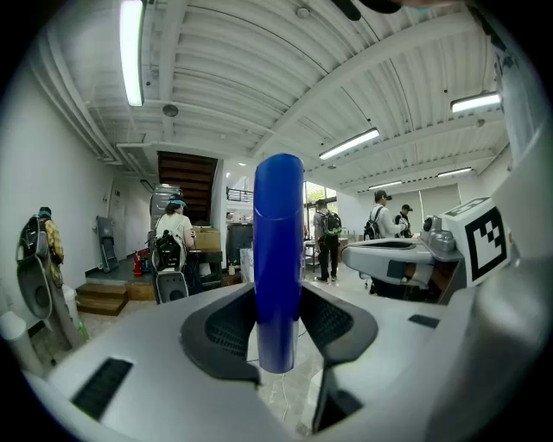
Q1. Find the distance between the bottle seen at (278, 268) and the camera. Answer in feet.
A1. 0.2

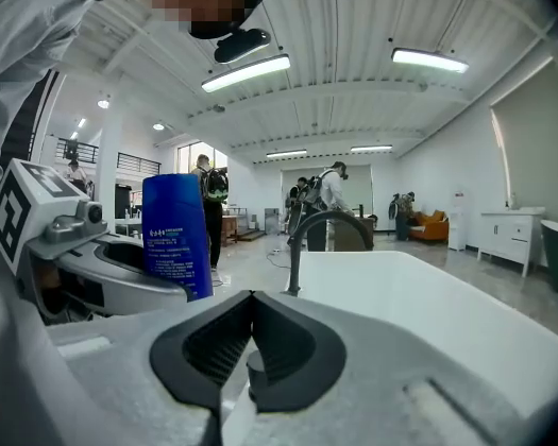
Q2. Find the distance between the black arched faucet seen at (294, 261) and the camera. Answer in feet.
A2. 1.5

